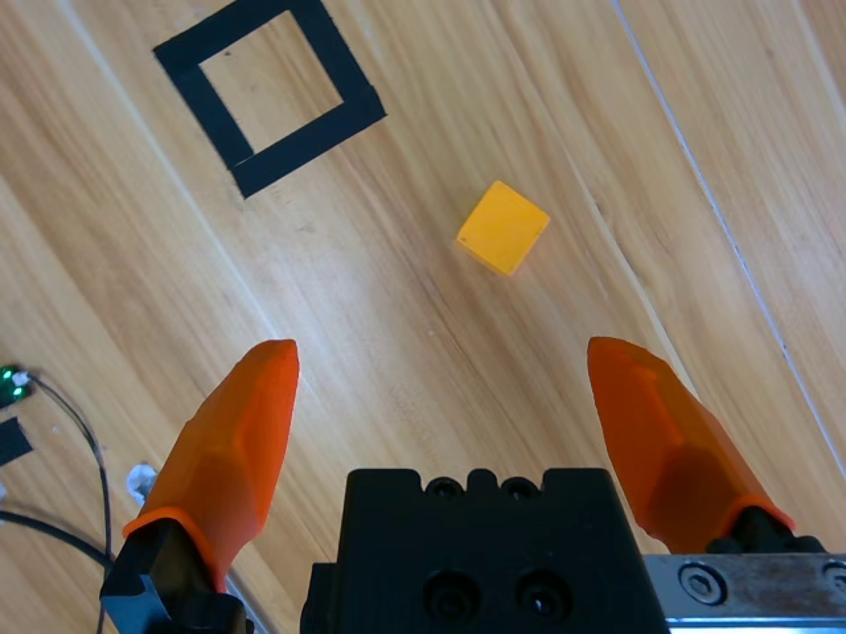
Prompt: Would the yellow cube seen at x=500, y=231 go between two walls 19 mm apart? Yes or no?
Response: No

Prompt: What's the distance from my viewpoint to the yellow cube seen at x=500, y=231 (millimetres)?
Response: 289 mm

